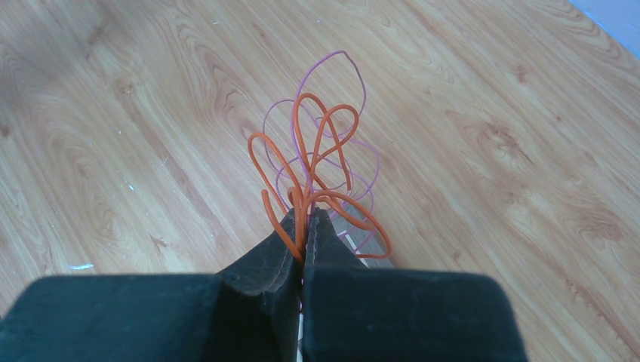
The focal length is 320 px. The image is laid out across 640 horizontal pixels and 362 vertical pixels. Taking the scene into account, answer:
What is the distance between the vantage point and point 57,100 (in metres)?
0.406

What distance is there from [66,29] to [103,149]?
0.180 metres

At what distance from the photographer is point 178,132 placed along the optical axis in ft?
1.230

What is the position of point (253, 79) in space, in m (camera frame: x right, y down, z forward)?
(-0.072, -0.114, 0.371)

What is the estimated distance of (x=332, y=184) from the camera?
340 millimetres

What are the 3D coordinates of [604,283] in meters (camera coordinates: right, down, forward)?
(0.261, 0.094, 0.291)

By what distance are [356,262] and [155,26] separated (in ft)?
1.431

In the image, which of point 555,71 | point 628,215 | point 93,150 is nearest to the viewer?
point 628,215

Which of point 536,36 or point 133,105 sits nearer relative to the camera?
point 536,36

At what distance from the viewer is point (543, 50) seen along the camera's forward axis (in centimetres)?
32.9

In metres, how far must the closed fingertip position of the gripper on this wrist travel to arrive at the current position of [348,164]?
0.198

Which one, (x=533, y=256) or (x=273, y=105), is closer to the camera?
(x=533, y=256)

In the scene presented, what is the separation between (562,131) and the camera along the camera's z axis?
1.032 feet

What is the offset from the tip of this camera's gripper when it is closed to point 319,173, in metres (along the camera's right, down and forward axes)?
(0.009, -0.024, 0.194)

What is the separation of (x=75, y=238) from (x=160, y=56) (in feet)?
0.780

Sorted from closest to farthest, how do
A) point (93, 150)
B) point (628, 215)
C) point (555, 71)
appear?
1. point (628, 215)
2. point (555, 71)
3. point (93, 150)

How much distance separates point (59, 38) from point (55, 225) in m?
0.245

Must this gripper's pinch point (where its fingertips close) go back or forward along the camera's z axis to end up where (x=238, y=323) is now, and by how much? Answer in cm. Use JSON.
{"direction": "back", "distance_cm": 10.1}

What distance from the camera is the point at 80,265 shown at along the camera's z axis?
36.8 centimetres

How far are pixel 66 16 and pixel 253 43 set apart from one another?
267mm

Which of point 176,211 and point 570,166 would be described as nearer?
point 570,166

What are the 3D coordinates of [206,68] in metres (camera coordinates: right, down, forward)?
(-0.131, -0.131, 0.382)

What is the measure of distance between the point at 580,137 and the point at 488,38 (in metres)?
0.135

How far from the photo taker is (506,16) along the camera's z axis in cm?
33.9

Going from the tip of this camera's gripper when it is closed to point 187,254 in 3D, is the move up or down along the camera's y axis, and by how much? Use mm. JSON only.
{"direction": "down", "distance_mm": 64}

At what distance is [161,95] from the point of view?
0.385 m

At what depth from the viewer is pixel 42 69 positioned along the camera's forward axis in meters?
0.416
